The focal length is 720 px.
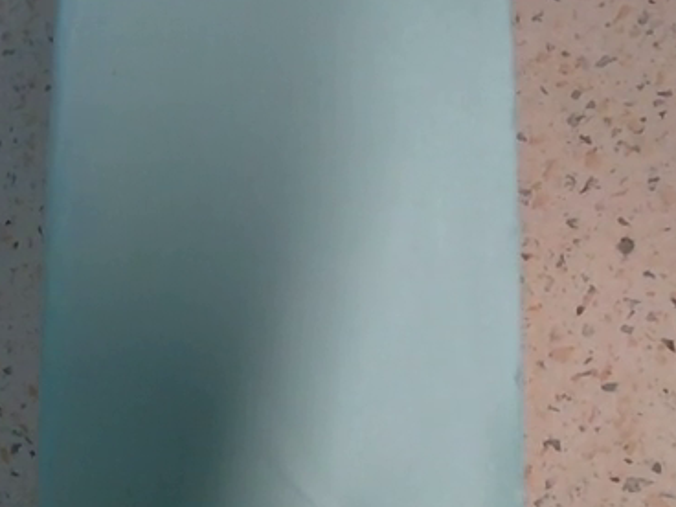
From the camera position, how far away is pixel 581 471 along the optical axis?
0.15 meters

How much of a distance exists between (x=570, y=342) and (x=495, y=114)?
10.8 centimetres

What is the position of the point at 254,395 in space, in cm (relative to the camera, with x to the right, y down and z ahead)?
(-0.7, 1.1, 5.6)

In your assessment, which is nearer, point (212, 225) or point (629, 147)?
point (212, 225)

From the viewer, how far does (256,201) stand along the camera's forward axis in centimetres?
5.9

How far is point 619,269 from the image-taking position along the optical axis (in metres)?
0.16

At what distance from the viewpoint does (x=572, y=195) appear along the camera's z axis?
165mm

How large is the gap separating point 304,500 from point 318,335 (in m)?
0.01

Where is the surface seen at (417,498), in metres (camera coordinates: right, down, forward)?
(0.006, 0.019, 0.056)

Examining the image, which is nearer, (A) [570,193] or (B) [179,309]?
(B) [179,309]

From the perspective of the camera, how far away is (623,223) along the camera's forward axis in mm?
163

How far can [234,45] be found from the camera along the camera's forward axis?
0.199 feet

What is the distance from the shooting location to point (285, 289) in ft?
0.19

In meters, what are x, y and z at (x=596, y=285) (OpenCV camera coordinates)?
(0.056, 0.007, 0.161)

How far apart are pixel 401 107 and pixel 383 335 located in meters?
0.02

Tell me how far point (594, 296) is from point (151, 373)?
12.6 centimetres

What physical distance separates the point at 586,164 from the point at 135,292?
13.2 cm

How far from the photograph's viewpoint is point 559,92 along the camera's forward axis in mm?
169

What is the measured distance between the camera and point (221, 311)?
0.06m

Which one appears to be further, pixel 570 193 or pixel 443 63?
pixel 570 193
